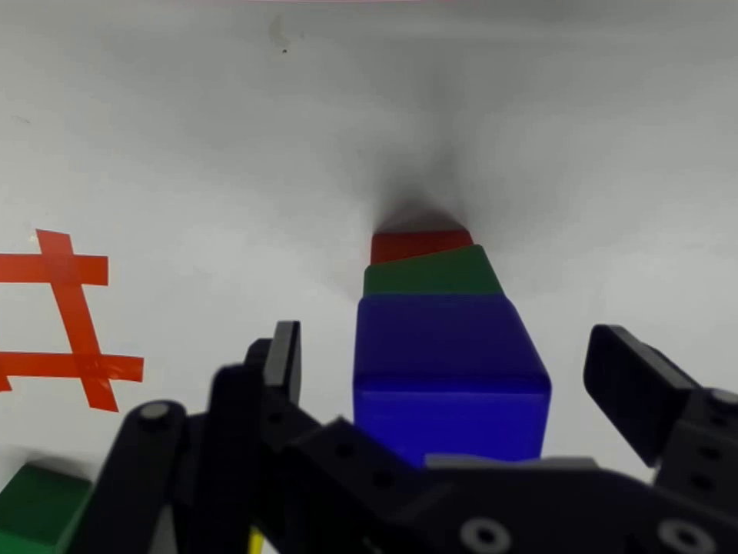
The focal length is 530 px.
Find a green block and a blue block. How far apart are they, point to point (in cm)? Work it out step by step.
Green block: pixel (454, 271), depth ≈ 20.3 cm
Blue block: pixel (450, 375), depth ≈ 13.3 cm
Offset in the image plane ≈ 3.1 cm
Depth offset = 20.3 − 13.3 = 7.0 cm
Straight-line distance = √(offset in the image plane² + depth offset²) = √(3.1² + 7.0²) = 7.7 cm
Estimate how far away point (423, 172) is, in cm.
25.9
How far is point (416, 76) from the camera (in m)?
0.240
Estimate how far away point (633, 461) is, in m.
0.331
